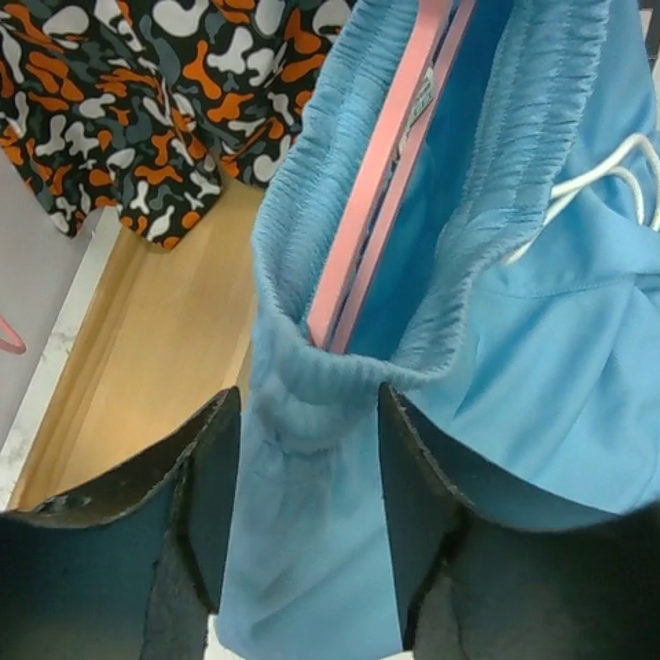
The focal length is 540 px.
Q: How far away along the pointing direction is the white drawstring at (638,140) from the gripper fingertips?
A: 22.3 centimeters in the pointing direction.
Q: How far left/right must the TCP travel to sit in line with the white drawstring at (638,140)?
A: Probably 20.4 centimeters right.
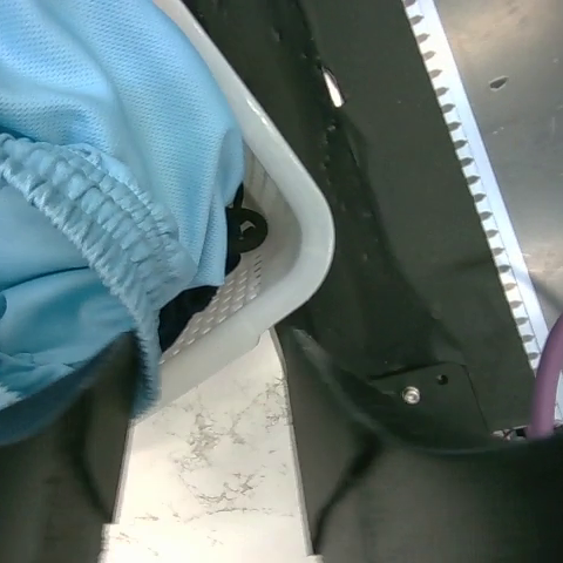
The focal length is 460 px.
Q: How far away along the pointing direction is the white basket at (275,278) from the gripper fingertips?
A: 5.8 centimeters in the pointing direction.
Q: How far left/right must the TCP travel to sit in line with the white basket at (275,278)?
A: Probably 3.0 centimeters right.
